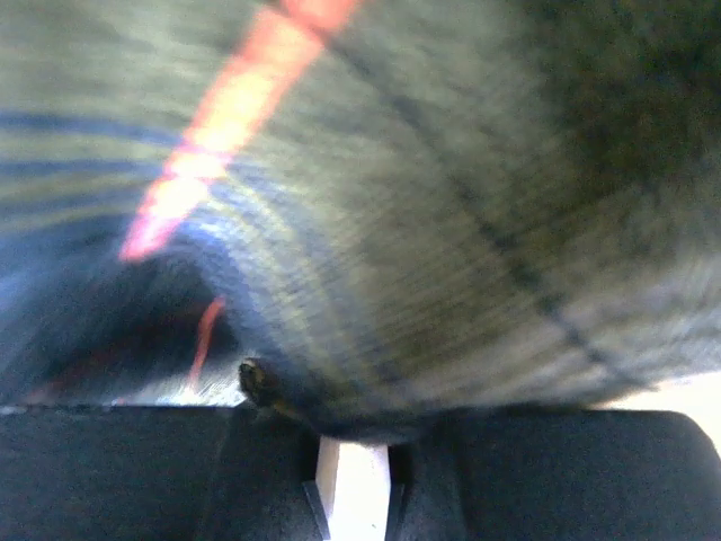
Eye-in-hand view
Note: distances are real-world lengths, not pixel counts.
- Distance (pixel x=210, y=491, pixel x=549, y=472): 3.1 centimetres
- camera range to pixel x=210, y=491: 4.3 centimetres
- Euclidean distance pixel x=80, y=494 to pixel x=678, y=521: 4.1 centimetres
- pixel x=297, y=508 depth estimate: 7.5 centimetres
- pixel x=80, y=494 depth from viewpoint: 3.0 centimetres
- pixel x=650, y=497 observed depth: 3.0 centimetres
